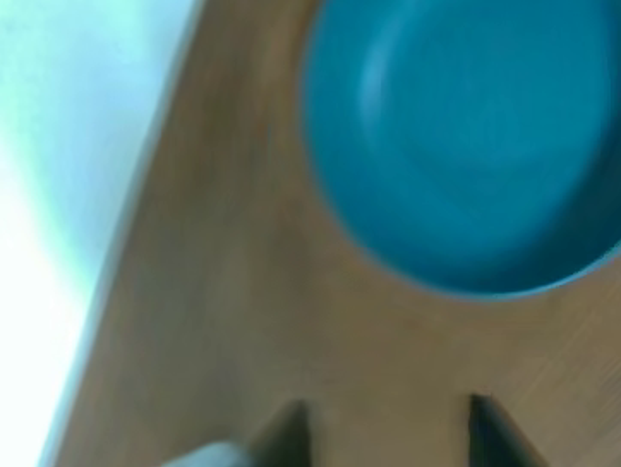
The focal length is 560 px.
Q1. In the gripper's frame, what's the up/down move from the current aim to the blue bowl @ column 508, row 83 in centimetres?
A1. up 1.5 cm

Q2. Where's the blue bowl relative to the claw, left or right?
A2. right

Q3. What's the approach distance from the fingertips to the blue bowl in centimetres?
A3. approximately 24.1 cm

